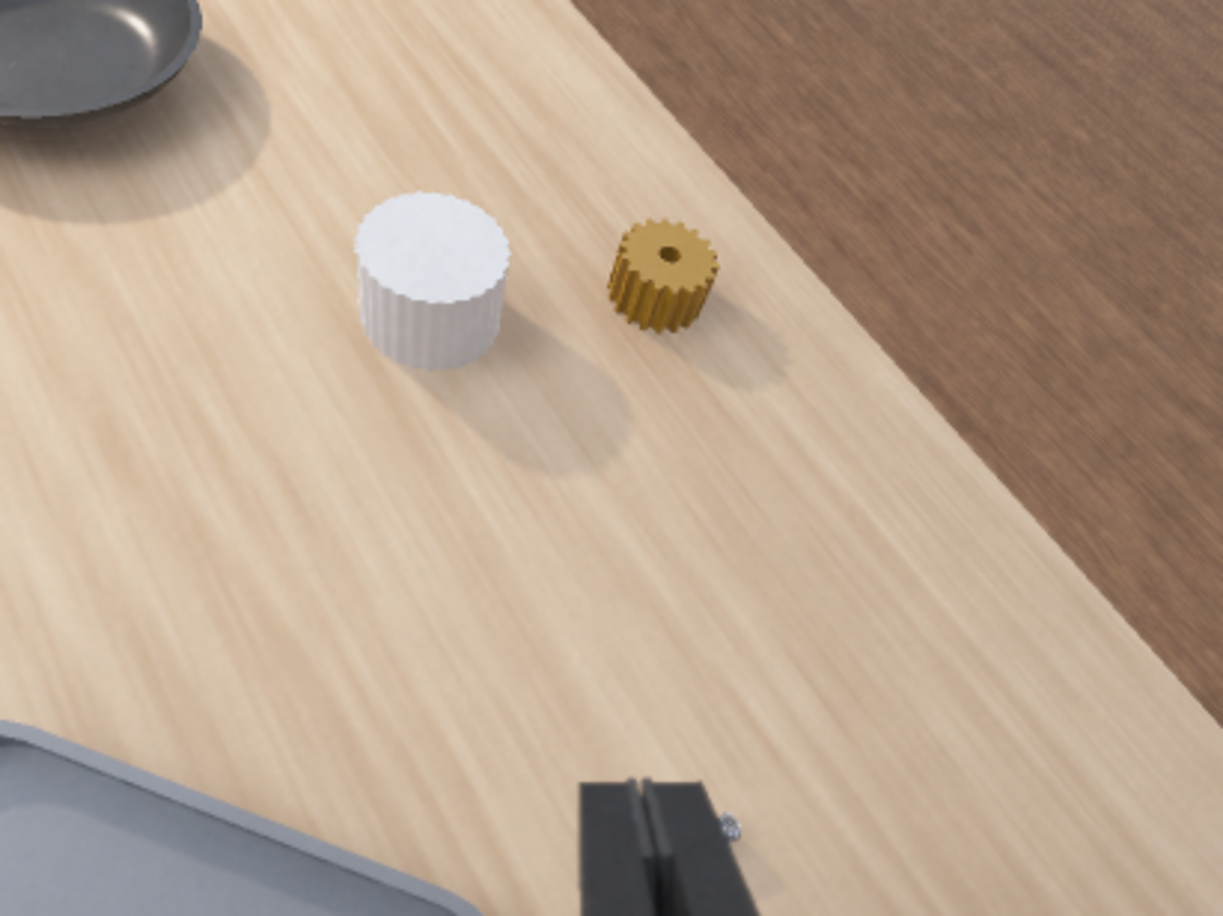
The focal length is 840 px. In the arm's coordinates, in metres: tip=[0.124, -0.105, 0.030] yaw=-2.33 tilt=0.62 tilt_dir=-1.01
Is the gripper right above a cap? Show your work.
Cap: pixel (429, 281)
Where the gripper would land if lowered vertically: (564, 896)
Offset right in the image ~ -0.036 m
Offset up in the image ~ 0.137 m
Image right, in the arm's axes = (cos(yaw), sin(yaw)) = (cos(-2.33), sin(-2.33)) = (-0.688, -0.725)
Image up, in the arm's axes = (-sin(yaw), cos(yaw)) = (0.725, -0.688)
Move = offset right * image right + offset up * image up = -0.036 * (-0.688, -0.725) + 0.137 * (0.725, -0.688) = (0.124, -0.068) m
Target = tip + move = (0.124, -0.105) + (0.124, -0.068) = (0.248, -0.173) m
Length of the move = sqrt(0.124**2 + (-0.068)**2) = 0.141 m
Lined up (within 0.02 m)? 0.141 >= 0.02, so no
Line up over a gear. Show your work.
Gear: pixel (662, 275)
Where the gripper would land if lowered vertically: (564, 896)
Offset right in the image ~ 0.027 m
Offset up in the image ~ 0.158 m
Image right, in the arm's axes = (cos(yaw), sin(yaw)) = (cos(-2.33), sin(-2.33)) = (-0.688, -0.725)
Image up, in the arm's axes = (-sin(yaw), cos(yaw)) = (0.725, -0.688)
Move = offset right * image right + offset up * image up = 0.027 * (-0.688, -0.725) + 0.158 * (0.725, -0.688) = (0.096, -0.128) m
Target = tip + move = (0.124, -0.105) + (0.096, -0.128) = (0.220, -0.233) m
Length of the move = sqrt(0.096**2 + (-0.128)**2) = 0.160 m
Lined up before the move (within 0.02 m)? 0.160 >= 0.02, so no
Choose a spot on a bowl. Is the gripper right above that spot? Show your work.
Bowl: pixel (28, 46)
Where the gripper would land if lowered vertically: (564, 896)
Offset right in the image ~ -0.161 m
Offset up in the image ~ 0.235 m
Image right, in the arm's axes = (cos(yaw), sin(yaw)) = (cos(-2.33), sin(-2.33)) = (-0.688, -0.725)
Image up, in the arm's axes = (-sin(yaw), cos(yaw)) = (0.725, -0.688)
Move = offset right * image right + offset up * image up = -0.161 * (-0.688, -0.725) + 0.235 * (0.725, -0.688) = (0.281, -0.045) m
Target = tip + move = (0.124, -0.105) + (0.281, -0.045) = (0.405, -0.150) m
Length of the move = sqrt(0.281**2 + (-0.045)**2) = 0.285 m
Lined up (within 0.02 m)? 0.285 >= 0.02, so no
